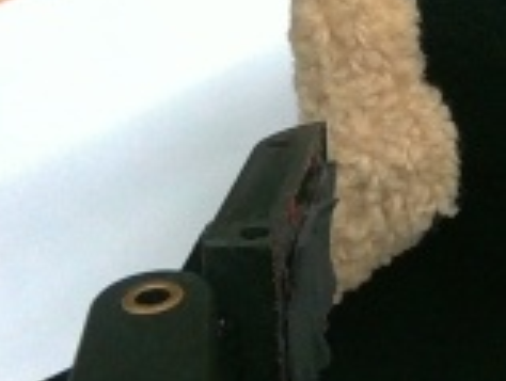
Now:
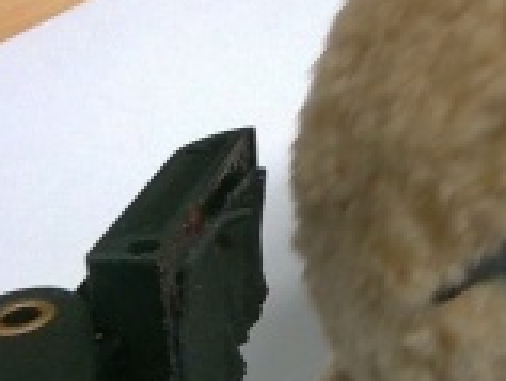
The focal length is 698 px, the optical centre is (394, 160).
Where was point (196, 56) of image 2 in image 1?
out of view
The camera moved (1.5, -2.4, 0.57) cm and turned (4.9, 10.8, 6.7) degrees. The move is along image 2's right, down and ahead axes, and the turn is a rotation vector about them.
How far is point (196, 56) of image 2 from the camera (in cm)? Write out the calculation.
Match in image 1: out of view, so can't triangulate
Estimated depth ≈ 36.5 cm
